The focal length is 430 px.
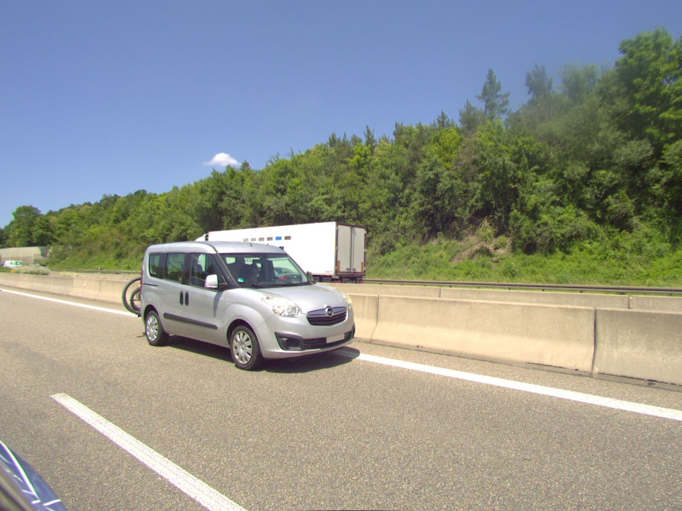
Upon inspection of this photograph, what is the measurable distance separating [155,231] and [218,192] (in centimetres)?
1875

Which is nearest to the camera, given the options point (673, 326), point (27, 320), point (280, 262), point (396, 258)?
point (673, 326)

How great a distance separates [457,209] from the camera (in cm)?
3805

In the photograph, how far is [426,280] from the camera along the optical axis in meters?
33.0

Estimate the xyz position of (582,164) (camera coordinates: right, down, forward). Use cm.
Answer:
(1771, -651, 3059)

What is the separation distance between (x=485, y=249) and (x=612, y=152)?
447 inches

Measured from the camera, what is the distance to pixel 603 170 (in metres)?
30.7

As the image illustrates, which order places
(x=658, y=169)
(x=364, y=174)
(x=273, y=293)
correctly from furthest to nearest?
(x=364, y=174), (x=658, y=169), (x=273, y=293)

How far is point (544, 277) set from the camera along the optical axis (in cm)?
2746

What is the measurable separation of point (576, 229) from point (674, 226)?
5.99m

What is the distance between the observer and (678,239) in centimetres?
2660

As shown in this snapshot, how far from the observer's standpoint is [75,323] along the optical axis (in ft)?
36.2

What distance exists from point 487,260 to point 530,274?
193 inches

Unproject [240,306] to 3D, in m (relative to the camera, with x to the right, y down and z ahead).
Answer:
(-1.36, 0.68, 5.84)

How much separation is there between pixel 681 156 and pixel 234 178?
57.4 metres

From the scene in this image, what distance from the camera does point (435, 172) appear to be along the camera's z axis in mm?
39121

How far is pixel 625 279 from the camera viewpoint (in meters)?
24.6

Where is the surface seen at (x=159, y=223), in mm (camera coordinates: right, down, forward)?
(-32333, -5608, 76953)

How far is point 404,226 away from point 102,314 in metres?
32.7

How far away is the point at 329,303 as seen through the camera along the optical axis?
6.46 meters

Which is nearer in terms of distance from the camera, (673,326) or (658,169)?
(673,326)

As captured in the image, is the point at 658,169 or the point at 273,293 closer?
the point at 273,293

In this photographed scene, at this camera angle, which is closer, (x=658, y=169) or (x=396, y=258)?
(x=658, y=169)
